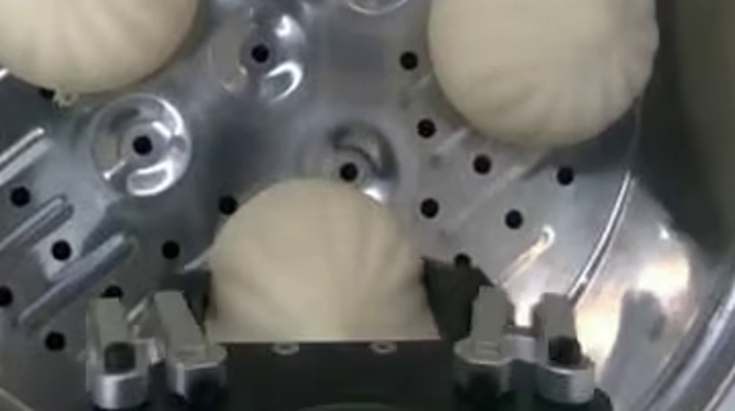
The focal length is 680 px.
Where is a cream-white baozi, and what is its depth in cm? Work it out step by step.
Position in the image: (543, 35)
Opposite edges: (428, 32), (656, 32)
Apparent size = 656 − 428 = 228 px
Actual size ≈ 6.7 cm
Depth = focal length × actual size / apparent size = 680 × 6.7 / 228 = 20.0 cm
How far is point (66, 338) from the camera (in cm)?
22.8
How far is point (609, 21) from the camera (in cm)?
19.6
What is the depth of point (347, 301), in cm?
20.8
